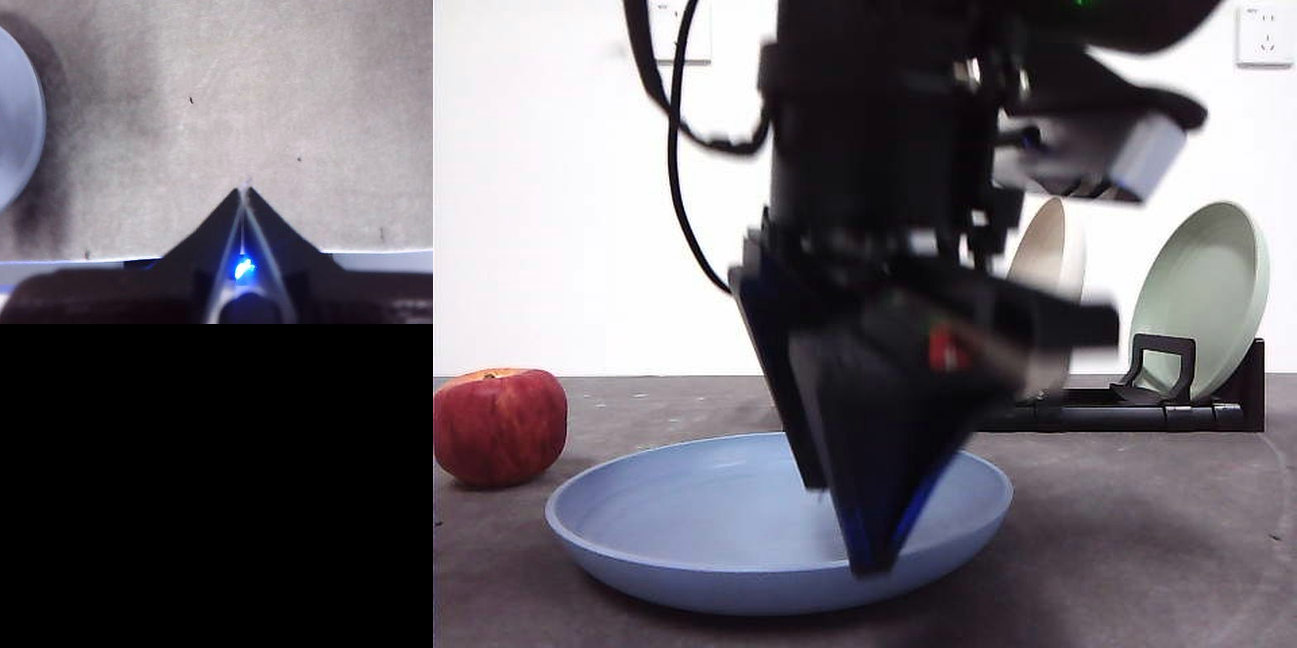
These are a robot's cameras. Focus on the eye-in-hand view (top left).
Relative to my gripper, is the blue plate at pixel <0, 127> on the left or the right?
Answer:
Left
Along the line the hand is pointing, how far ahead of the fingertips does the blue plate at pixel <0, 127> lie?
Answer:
Around 0.210 meters
